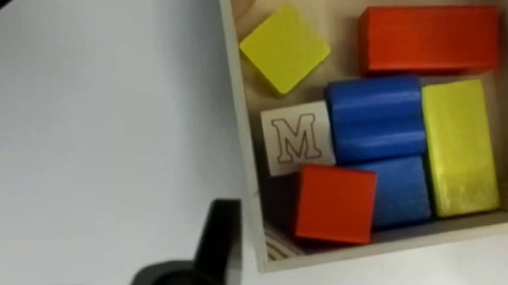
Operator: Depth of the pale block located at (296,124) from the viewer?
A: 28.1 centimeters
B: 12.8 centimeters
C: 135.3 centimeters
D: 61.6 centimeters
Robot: A
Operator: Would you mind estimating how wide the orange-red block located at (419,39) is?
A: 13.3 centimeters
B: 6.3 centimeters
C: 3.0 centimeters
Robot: C
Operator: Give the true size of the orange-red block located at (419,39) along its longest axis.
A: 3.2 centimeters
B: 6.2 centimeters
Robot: B
